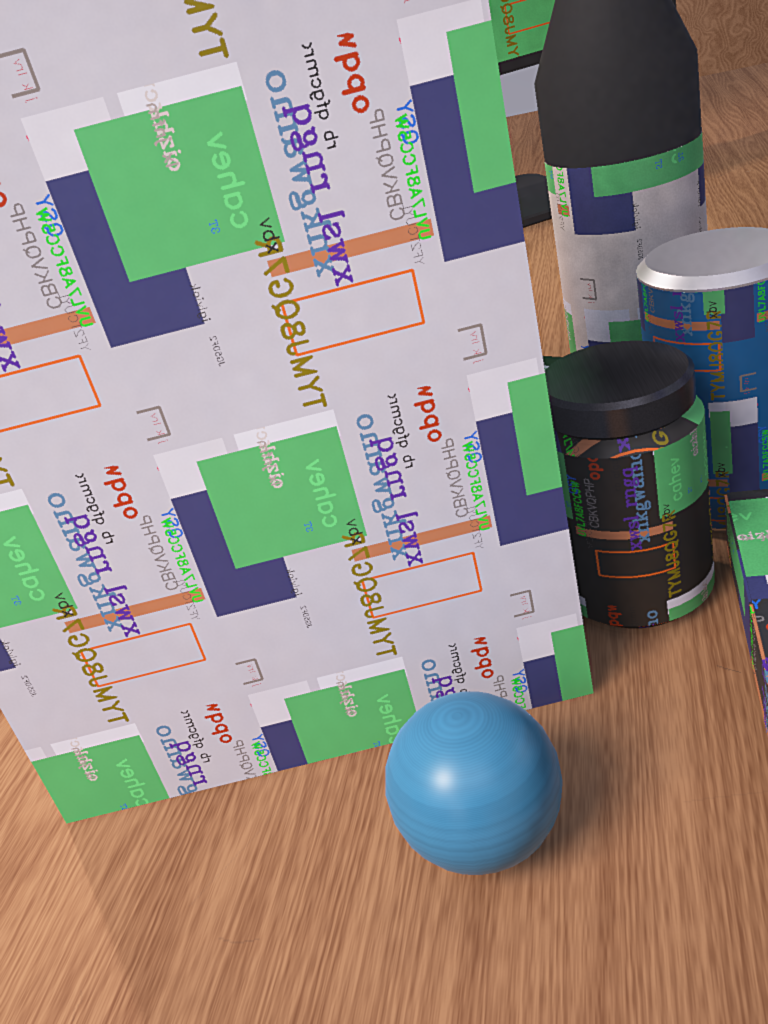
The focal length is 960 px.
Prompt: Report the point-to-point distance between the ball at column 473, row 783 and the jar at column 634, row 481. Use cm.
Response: Just about 13.3 centimeters.

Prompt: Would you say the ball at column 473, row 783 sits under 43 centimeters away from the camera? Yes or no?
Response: Yes.

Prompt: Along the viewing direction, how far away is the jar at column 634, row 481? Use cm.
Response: That's 35.1 centimeters.

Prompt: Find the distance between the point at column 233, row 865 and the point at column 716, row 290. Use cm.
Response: Around 28.1 centimeters, point to point.

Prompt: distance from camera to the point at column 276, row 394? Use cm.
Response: The depth is 29.3 centimeters.

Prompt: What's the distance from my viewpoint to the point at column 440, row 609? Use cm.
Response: I'd estimate 34.0 centimeters.

